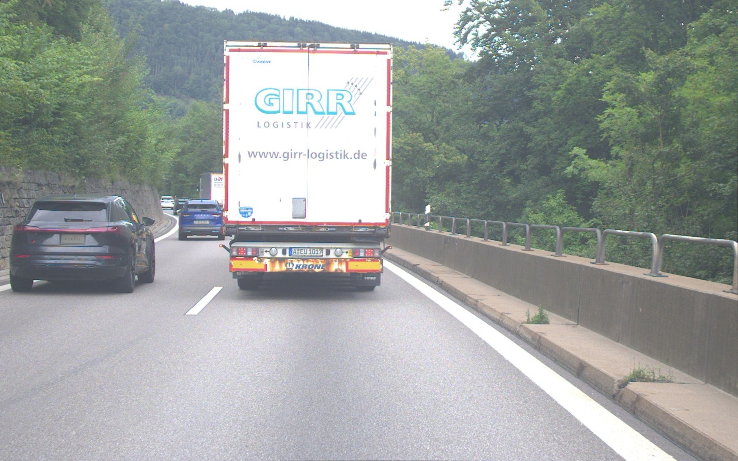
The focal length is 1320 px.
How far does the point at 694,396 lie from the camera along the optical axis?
9.73 meters

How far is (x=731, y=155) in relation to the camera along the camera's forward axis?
30.2m

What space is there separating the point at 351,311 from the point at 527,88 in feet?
132

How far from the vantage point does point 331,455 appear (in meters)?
8.07

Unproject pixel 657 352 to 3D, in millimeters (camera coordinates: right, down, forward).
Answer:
(2658, 1151, 12037)

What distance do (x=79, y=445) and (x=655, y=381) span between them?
4.40 meters

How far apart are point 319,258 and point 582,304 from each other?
5.22m

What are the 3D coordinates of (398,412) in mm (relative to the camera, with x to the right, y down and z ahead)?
(234, 1371, 9735)

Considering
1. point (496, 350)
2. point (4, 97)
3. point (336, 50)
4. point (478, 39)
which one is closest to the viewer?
point (496, 350)

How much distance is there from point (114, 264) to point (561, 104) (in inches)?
1420

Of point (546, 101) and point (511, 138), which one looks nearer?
point (546, 101)

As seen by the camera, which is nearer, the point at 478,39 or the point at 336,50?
the point at 336,50

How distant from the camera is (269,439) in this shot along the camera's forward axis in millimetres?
8492

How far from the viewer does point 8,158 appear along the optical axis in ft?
95.4

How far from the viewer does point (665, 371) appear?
11.1 metres

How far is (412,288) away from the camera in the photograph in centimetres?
2363

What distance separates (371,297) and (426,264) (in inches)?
350

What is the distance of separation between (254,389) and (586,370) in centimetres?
306

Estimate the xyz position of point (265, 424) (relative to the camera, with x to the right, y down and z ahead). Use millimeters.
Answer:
(-710, 1388, 9262)

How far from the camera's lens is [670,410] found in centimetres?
898

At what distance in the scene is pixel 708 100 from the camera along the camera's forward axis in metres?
39.2

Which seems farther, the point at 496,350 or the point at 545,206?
the point at 545,206

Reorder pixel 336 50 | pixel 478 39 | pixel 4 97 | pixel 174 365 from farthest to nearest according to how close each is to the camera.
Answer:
pixel 478 39 > pixel 4 97 > pixel 336 50 > pixel 174 365
